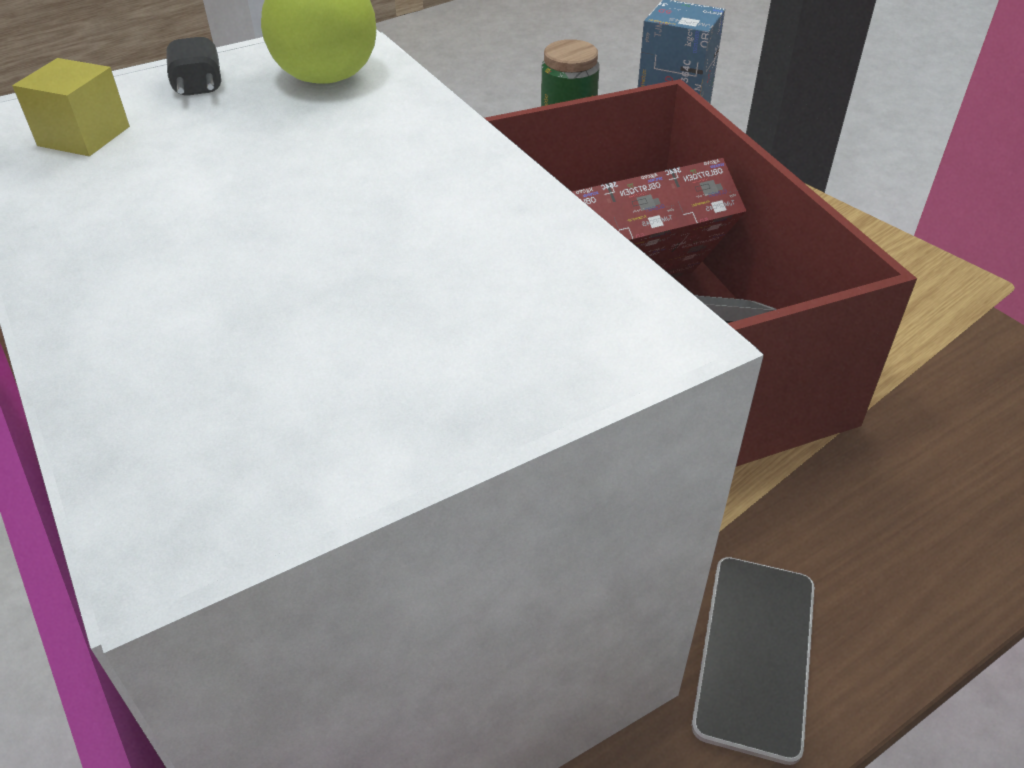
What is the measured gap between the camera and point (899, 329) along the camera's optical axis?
932 mm

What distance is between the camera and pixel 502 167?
543 millimetres

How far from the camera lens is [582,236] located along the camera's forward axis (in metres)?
0.490

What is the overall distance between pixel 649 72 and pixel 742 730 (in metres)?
0.734

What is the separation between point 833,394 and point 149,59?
3.232 m

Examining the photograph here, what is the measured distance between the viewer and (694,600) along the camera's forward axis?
21.87 inches

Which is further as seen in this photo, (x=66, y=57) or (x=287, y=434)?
(x=66, y=57)

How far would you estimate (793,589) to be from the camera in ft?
2.295

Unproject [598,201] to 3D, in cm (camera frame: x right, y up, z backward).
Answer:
(8.1, 17.0, -84.2)

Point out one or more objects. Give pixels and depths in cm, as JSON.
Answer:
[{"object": "plug", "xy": [193, 66], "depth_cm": 59.8}, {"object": "phone", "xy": [756, 662], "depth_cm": 65.5}]

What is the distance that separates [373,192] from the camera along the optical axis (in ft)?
1.718

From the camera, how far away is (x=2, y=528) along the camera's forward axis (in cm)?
191.2

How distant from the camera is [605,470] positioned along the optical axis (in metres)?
0.409

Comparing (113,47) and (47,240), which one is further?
(113,47)

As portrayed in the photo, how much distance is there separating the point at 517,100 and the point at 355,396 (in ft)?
10.075

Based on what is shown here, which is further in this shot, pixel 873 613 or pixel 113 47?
pixel 113 47

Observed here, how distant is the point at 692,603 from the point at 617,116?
1.917 ft

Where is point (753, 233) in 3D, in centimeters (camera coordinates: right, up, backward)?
(24.1, 15.0, -90.4)
